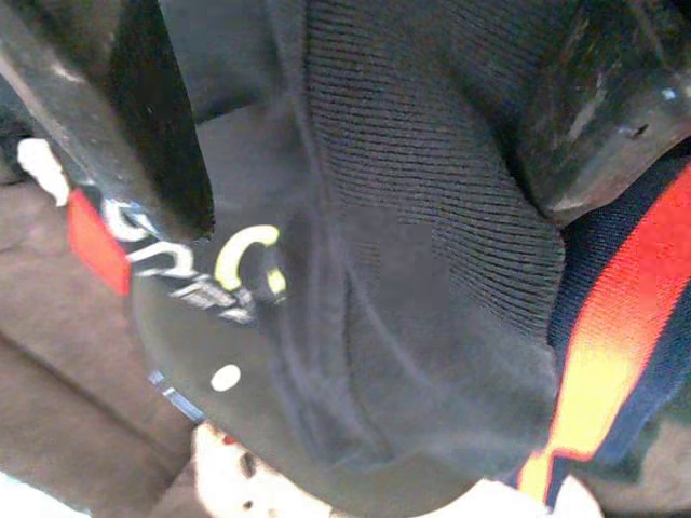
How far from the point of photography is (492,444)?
146 millimetres

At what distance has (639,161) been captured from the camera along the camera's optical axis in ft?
0.213

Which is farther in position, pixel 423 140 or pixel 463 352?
pixel 463 352

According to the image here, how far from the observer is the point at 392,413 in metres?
0.162

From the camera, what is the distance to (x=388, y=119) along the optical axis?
0.087m

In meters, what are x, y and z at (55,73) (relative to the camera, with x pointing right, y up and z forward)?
(-0.036, 0.023, 0.053)

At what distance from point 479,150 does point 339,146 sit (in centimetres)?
2.9

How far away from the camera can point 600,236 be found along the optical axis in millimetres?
88

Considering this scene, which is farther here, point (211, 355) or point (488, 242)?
point (211, 355)

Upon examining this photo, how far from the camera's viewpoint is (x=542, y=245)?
0.086 metres

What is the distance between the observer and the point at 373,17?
81 mm

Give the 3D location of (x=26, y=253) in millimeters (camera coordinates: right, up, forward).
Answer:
(-602, 15, 800)

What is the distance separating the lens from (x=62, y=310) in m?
0.823

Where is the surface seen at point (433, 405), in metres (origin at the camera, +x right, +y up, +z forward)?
(0.030, -0.049, 0.143)

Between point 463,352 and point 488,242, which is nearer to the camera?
point 488,242

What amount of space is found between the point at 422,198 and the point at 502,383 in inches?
2.34

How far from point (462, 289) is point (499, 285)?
1.0 centimetres

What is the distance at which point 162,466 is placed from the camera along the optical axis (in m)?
0.873

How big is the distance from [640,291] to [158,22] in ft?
0.330

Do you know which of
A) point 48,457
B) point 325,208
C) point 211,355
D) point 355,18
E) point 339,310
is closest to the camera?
point 355,18

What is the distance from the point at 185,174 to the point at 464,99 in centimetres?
5.6

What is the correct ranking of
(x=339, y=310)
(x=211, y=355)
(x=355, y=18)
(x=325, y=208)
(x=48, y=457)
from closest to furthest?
(x=355, y=18) < (x=325, y=208) < (x=339, y=310) < (x=211, y=355) < (x=48, y=457)

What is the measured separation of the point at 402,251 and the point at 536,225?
0.032 metres
